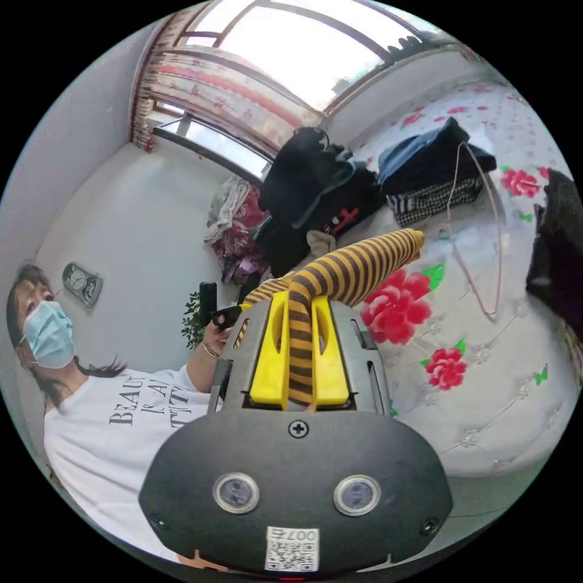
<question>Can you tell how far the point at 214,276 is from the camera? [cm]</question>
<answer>about 168.3 centimeters</answer>
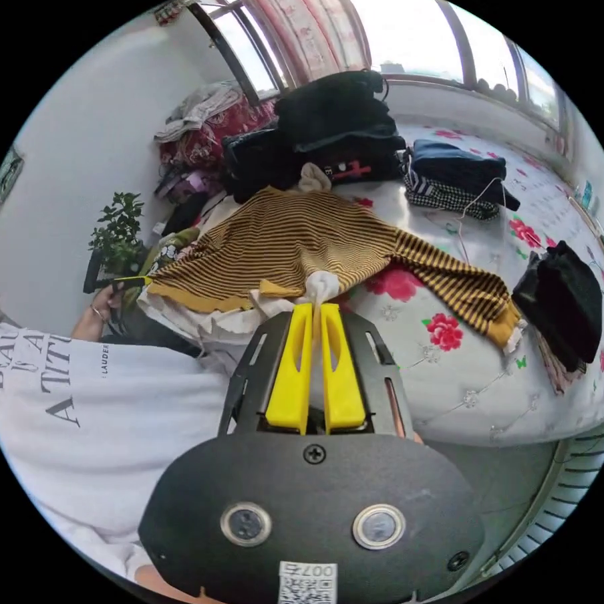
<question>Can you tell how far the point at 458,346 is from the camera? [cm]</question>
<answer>about 30.2 centimeters</answer>
